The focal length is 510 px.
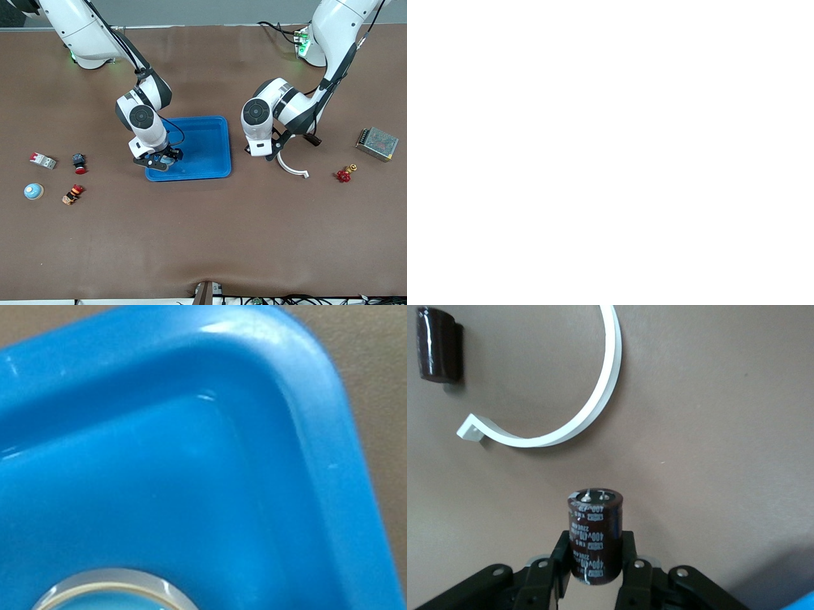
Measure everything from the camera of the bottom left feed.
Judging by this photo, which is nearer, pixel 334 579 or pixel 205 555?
pixel 334 579

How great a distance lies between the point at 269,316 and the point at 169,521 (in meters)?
0.067

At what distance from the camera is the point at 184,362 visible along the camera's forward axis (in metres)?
0.128

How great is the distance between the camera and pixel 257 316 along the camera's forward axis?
122 millimetres

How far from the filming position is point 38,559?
0.501 feet

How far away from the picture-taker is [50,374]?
11.7 cm

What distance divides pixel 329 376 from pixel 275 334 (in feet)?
0.053

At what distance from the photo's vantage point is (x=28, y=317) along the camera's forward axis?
149 mm

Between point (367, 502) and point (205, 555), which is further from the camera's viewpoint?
point (205, 555)

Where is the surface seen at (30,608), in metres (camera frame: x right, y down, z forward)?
(-0.055, 0.048, 0.154)

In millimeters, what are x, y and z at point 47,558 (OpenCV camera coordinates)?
(-49, 32, 153)

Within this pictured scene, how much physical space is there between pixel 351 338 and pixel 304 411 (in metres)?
0.044

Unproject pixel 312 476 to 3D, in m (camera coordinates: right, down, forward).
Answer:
(0.026, 0.005, 0.127)

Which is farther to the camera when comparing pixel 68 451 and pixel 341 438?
pixel 68 451

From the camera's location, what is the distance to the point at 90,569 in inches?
6.08

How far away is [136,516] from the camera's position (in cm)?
15.4

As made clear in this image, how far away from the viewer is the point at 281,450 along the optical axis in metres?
0.138

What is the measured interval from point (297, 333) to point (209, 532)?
6.5 cm

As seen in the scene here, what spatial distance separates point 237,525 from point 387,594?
1.82 inches

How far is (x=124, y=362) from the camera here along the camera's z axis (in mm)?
119
